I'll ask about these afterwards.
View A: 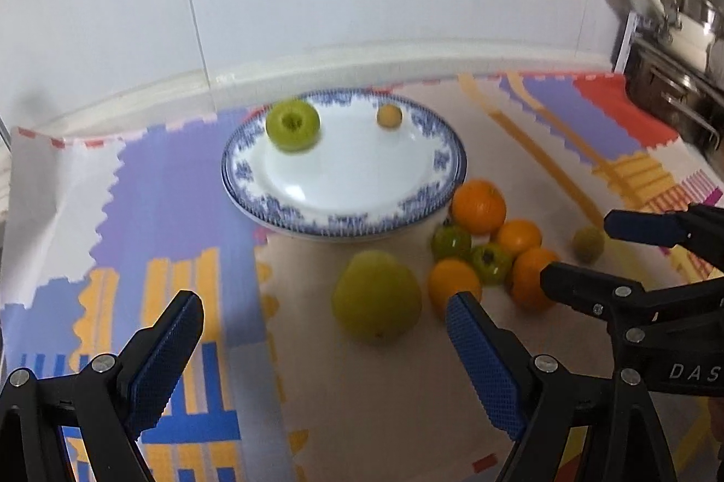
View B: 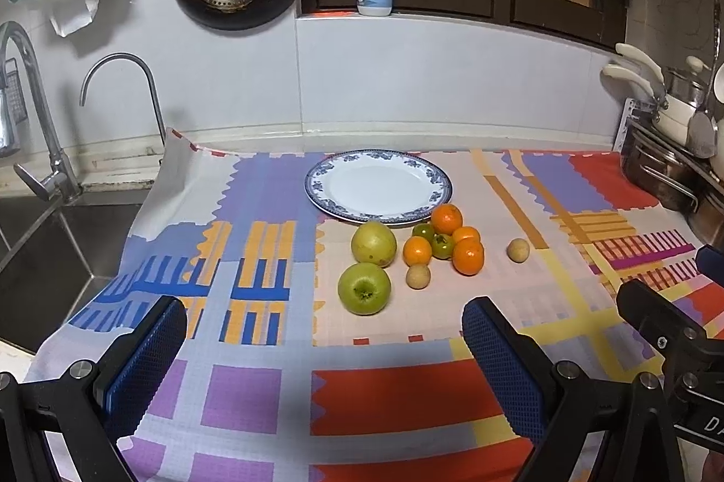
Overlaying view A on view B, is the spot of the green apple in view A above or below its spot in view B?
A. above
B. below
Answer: A
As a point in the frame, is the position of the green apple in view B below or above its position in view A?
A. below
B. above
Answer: A
